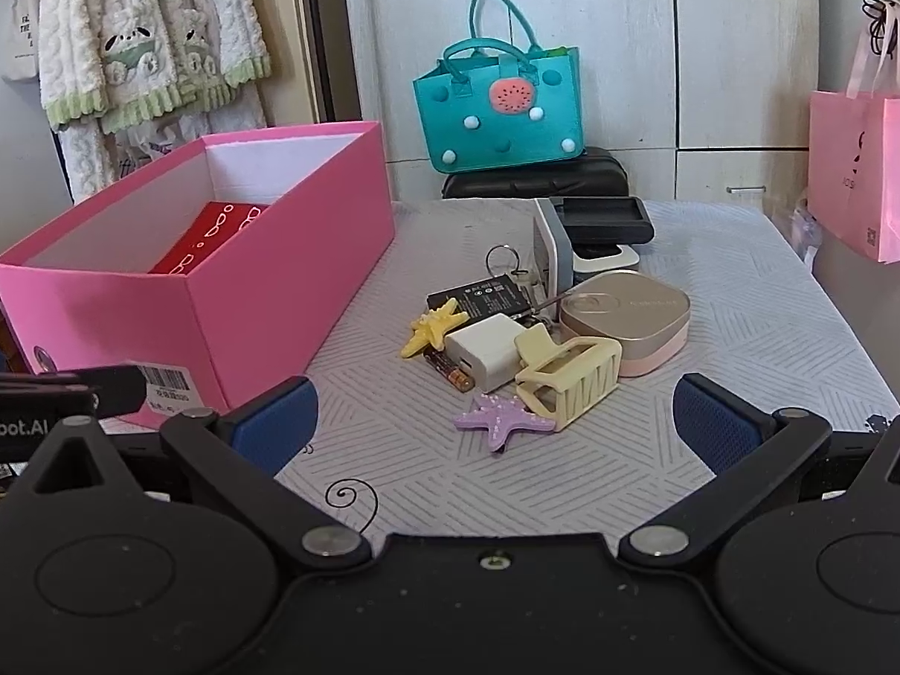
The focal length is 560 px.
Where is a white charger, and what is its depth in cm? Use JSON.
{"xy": [485, 346], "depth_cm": 31.5}
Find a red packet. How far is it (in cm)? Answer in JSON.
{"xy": [221, 222], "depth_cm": 49.5}
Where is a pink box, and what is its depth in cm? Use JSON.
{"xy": [229, 330], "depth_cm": 25.6}
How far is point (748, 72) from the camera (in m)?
1.09
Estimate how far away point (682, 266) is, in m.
0.42
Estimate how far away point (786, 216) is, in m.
1.18
